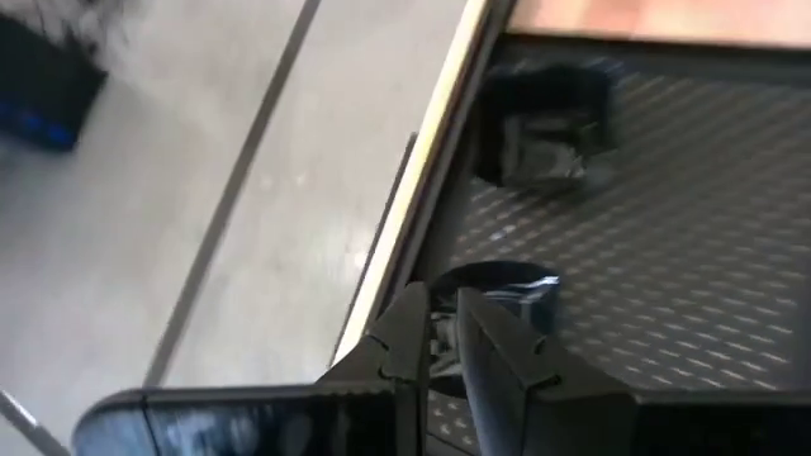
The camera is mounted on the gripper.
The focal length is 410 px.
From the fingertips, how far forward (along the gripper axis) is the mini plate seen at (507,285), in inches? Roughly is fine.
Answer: Around 5 inches.
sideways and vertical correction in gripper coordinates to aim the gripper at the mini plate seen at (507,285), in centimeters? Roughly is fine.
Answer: Right by 5 centimeters; down by 7 centimeters.
